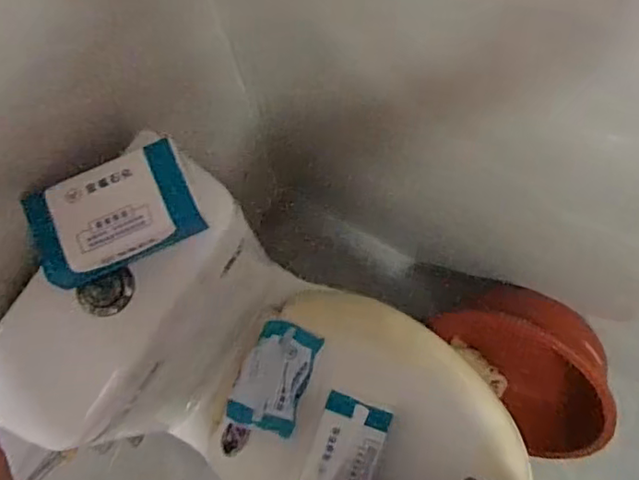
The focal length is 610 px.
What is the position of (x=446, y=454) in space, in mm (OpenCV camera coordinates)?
(195, 328, 926)

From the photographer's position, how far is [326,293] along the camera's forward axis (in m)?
0.977

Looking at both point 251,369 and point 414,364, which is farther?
point 414,364

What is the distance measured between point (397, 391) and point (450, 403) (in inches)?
3.28

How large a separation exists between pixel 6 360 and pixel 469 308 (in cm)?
91.7

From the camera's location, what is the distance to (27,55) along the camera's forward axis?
1.781ft

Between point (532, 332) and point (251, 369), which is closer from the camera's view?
point (251, 369)

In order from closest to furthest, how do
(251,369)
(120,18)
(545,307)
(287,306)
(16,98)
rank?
(16,98)
(120,18)
(251,369)
(287,306)
(545,307)

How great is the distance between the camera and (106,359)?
781 millimetres

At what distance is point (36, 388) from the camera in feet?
2.378

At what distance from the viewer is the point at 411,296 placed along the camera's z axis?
4.397ft

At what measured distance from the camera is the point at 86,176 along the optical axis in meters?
0.598

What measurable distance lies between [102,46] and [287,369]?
0.466 metres

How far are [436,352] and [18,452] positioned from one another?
25.50 inches

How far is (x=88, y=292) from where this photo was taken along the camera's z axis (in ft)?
2.022

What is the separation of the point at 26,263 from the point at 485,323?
95.3cm

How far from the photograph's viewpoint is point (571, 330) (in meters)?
1.228

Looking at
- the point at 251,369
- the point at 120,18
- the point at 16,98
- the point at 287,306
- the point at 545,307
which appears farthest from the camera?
the point at 545,307

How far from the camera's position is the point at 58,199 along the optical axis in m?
0.584

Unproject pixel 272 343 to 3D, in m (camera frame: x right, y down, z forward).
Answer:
(-0.065, 0.145, 0.855)

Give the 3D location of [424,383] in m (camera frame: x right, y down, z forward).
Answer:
(0.167, 0.227, 0.961)

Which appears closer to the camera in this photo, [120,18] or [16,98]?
[16,98]

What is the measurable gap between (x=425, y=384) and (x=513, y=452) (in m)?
0.161
